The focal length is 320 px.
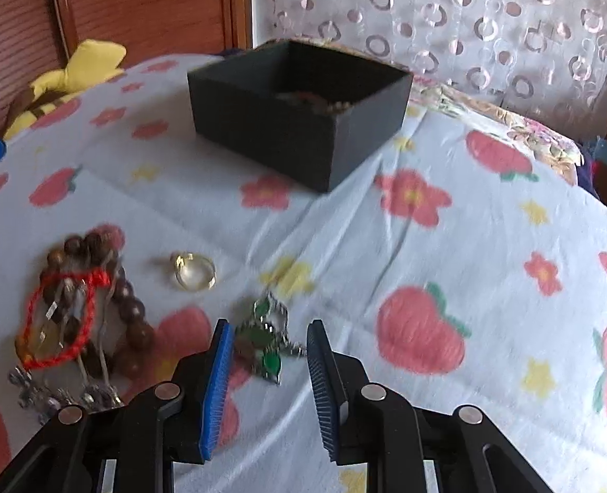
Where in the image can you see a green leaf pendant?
[265,343]

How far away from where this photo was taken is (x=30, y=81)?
21.30 inches

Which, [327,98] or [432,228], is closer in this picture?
[432,228]

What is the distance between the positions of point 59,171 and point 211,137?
0.461 ft

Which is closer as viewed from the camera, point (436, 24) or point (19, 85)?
point (19, 85)

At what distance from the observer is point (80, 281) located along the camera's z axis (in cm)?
13.1

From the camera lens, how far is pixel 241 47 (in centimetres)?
123.1

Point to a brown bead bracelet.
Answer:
(129, 311)

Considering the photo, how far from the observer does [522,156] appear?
268 millimetres

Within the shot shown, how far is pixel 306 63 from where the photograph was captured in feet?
0.889

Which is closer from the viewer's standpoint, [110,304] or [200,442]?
[200,442]

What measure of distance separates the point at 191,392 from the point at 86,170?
22.5 cm

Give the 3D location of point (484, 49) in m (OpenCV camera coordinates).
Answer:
(1.089, -1.132, 1.412)

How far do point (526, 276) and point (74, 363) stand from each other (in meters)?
0.258

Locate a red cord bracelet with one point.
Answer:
[60, 317]

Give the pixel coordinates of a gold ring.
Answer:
[193,271]

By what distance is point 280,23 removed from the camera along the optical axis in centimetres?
186.1

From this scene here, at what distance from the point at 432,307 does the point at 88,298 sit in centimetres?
16.7

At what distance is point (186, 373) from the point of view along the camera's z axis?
84 mm

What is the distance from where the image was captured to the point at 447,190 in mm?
219

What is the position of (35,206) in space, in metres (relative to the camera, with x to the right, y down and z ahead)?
(-0.206, -0.032, 0.187)
